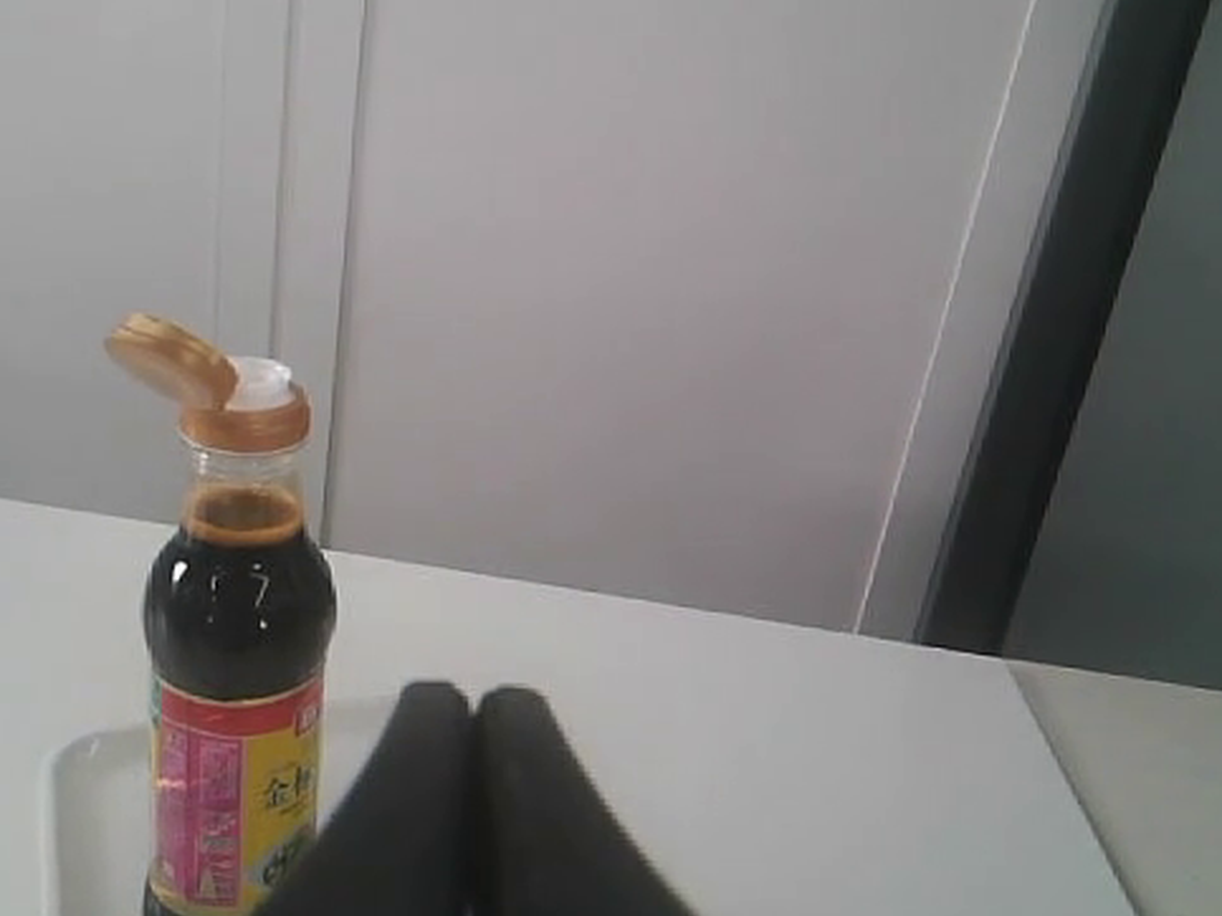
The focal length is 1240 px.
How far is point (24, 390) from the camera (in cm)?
123.8
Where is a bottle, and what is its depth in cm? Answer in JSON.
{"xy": [241, 732], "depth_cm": 41.0}
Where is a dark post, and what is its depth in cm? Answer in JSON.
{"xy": [1071, 274], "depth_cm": 101.5}
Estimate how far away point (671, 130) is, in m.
1.06
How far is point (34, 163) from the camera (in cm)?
114.4
